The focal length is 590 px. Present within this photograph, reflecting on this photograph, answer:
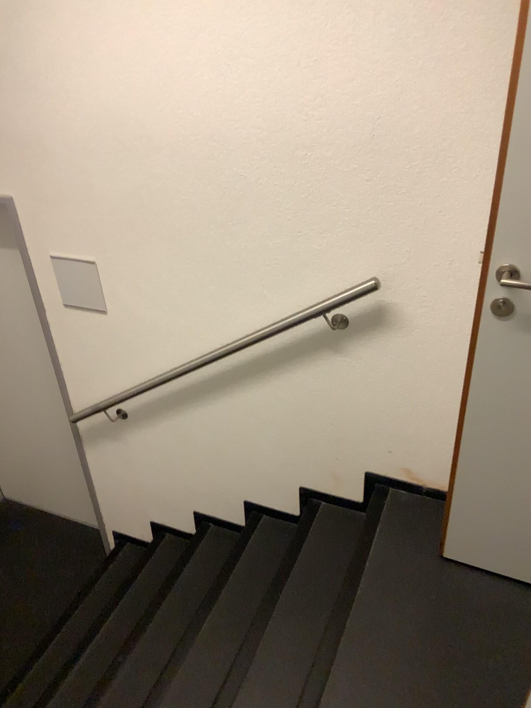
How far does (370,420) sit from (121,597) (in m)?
1.46

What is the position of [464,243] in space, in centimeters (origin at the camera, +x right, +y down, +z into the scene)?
(56, -29, 165)

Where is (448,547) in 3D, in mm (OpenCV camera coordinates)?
(586, 642, 1875)

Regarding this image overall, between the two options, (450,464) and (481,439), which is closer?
(481,439)

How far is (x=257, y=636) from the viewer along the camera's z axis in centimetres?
201

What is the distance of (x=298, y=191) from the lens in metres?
1.77

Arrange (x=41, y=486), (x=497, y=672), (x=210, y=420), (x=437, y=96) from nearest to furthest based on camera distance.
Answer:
(x=437, y=96)
(x=497, y=672)
(x=210, y=420)
(x=41, y=486)

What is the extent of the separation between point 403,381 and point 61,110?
1.46m

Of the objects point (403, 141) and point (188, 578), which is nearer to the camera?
point (403, 141)

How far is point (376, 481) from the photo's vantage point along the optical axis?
7.31 ft

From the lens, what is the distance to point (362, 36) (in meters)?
1.49

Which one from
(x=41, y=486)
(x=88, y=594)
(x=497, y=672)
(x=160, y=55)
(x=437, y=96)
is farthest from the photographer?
(x=41, y=486)

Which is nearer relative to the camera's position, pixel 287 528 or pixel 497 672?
pixel 497 672

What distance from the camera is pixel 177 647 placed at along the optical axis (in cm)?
210

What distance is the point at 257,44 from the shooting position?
161 centimetres

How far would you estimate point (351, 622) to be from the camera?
5.69 feet

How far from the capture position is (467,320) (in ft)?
5.59

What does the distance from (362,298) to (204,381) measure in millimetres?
791

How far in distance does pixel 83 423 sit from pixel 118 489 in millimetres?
439

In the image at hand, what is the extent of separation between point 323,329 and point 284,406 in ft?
1.30

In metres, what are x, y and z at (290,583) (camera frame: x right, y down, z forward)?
(0.09, 0.82, 2.04)

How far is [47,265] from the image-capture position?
2.34 meters

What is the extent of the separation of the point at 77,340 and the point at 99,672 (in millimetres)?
1316
